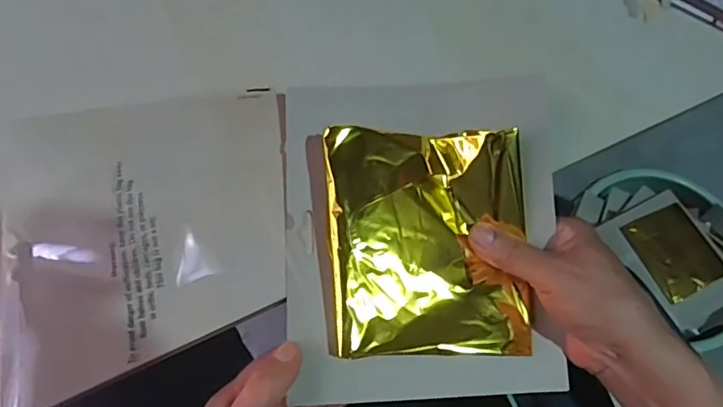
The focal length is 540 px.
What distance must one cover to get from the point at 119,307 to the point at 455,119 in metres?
0.23

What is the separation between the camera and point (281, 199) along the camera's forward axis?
33.0 cm

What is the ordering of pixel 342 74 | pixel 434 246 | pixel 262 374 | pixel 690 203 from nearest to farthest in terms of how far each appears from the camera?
1. pixel 262 374
2. pixel 434 246
3. pixel 342 74
4. pixel 690 203

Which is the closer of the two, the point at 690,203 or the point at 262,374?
the point at 262,374

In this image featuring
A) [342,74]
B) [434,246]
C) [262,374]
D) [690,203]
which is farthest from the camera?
[690,203]

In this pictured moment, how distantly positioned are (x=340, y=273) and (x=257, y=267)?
0.05 meters

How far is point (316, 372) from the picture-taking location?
0.30 meters

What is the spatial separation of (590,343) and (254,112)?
0.25 m

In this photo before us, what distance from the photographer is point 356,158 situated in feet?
1.04

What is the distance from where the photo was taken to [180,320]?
11.80 inches

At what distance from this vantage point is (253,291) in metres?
0.31

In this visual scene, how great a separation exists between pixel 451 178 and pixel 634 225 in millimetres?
668

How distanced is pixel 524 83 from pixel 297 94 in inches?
5.69

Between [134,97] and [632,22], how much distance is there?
0.36 m

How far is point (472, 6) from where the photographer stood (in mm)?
399

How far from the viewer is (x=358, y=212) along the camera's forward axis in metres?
0.31

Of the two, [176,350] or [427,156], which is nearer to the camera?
[176,350]

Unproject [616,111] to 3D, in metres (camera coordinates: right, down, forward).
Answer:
(0.177, -0.064, 0.371)

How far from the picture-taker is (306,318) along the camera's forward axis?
30.6cm

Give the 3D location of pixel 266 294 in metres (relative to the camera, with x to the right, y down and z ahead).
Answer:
(-0.055, 0.052, 0.309)

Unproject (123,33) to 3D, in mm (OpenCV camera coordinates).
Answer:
(-164, -117, 370)

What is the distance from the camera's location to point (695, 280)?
33.21 inches

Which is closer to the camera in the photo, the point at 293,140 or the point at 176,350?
the point at 176,350
